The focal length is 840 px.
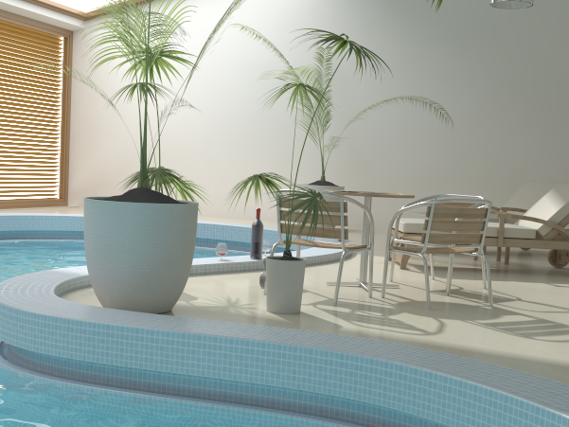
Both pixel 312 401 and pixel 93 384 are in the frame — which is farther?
pixel 93 384

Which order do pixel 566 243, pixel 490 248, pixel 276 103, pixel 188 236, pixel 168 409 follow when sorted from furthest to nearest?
pixel 276 103, pixel 490 248, pixel 566 243, pixel 188 236, pixel 168 409

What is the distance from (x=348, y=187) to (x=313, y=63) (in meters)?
2.01

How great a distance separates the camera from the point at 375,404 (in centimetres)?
374

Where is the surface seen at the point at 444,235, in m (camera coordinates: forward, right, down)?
(5.64, 1.08, 0.15)

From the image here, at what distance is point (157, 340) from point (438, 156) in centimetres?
917

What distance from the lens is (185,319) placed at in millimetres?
4276

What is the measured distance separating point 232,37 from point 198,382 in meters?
10.2

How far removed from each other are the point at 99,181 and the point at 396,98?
221 inches

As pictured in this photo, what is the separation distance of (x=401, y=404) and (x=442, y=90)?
9551 mm

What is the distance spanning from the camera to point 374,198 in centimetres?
1292

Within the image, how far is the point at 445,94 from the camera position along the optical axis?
1251 centimetres

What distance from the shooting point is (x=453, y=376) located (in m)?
3.35

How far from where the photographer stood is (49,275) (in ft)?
18.4

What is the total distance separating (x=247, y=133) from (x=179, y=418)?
10.1 meters

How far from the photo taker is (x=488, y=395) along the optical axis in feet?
10.5

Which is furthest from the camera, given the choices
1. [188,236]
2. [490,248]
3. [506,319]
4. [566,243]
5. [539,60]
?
[539,60]

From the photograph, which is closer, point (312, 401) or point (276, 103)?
point (312, 401)

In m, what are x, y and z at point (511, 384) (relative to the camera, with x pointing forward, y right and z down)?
(3.26, 0.89, 0.67)

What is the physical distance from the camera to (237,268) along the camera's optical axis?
6.91m

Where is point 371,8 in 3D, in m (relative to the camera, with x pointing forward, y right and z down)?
(12.83, 1.32, -3.10)

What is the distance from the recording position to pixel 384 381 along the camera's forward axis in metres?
3.59

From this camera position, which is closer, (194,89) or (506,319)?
(506,319)
